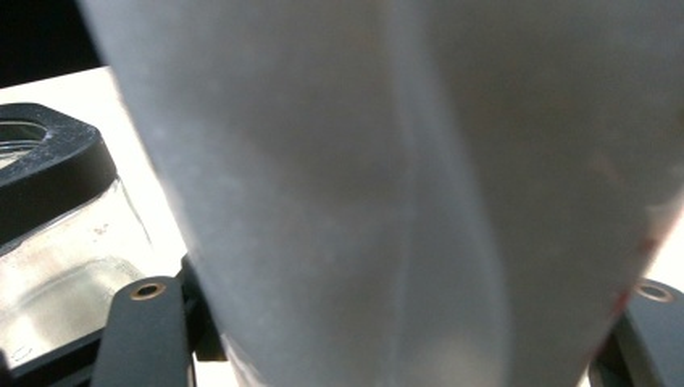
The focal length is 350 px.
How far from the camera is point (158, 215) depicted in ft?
0.720

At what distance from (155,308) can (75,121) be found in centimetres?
9.0

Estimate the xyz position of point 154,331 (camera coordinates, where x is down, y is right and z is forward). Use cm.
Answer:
(2.2, -3.0, 5.6)

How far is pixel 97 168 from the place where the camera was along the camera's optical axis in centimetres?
10.3

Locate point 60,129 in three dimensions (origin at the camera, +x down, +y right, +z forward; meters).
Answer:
(-0.021, -0.090, 0.111)

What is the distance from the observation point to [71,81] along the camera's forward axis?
42.1 centimetres

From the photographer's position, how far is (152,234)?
0.202 m

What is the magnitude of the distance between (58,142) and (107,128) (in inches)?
10.14

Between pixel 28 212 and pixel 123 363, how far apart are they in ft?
0.219

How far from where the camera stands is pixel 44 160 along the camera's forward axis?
3.71 inches

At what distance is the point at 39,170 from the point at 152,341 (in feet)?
0.222

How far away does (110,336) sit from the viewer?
5.4 cm

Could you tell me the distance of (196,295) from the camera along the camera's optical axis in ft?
0.218

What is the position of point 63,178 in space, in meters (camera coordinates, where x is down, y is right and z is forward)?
(-0.004, -0.075, 0.094)

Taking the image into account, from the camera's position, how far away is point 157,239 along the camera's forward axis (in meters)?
0.198

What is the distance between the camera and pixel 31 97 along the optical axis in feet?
1.262
